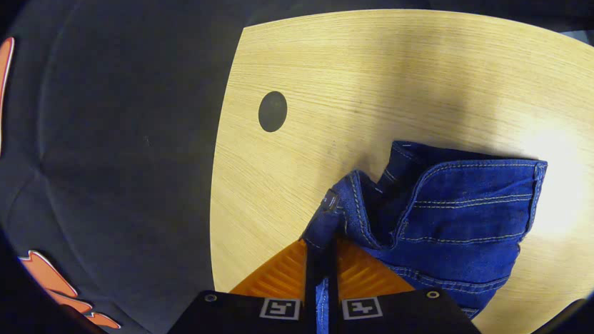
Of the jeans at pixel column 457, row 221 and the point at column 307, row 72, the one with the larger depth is the point at column 307, row 72.
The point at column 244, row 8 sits 0.292 metres from the camera.
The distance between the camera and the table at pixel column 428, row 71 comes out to 0.145 metres.
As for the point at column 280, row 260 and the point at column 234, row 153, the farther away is the point at column 234, row 153.
